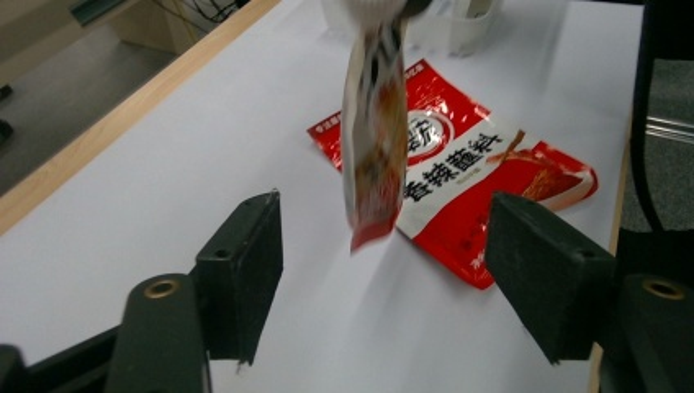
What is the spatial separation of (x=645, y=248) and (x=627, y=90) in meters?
0.158

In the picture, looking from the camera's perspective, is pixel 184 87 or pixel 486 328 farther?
pixel 184 87

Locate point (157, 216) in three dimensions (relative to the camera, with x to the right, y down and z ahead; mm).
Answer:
(-180, 19, 336)

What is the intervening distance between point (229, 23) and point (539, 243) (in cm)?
63.1

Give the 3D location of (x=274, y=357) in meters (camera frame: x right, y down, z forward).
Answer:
(-0.052, 0.113, 0.249)

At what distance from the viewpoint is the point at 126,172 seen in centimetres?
37.7

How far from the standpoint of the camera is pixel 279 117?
0.399 metres

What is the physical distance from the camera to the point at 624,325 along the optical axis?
6.1cm

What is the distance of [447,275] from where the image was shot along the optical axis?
268 mm

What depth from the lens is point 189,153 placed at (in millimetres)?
383

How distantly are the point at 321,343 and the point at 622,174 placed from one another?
287 mm

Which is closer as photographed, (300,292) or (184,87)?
(300,292)

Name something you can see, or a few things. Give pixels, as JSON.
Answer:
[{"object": "pouch", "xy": [375, 130]}]

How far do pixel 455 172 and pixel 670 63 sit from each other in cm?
153.9

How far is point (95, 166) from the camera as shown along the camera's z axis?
0.389 m

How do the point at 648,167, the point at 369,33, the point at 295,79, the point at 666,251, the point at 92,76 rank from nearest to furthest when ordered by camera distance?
1. the point at 369,33
2. the point at 666,251
3. the point at 295,79
4. the point at 648,167
5. the point at 92,76

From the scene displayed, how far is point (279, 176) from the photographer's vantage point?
0.347 metres

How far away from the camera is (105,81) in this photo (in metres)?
1.602
